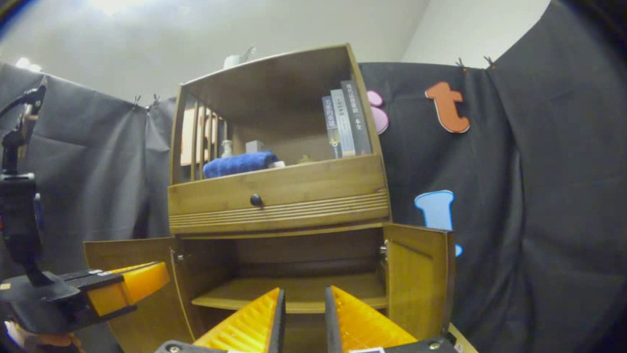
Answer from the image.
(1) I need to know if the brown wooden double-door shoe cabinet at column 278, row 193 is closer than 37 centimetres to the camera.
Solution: no
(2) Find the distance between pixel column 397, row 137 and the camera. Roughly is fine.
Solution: approx. 88 centimetres
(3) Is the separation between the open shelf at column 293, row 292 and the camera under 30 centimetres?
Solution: no
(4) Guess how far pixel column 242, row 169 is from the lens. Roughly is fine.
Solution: approx. 54 centimetres
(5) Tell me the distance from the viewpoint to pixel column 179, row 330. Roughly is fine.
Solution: approx. 38 centimetres
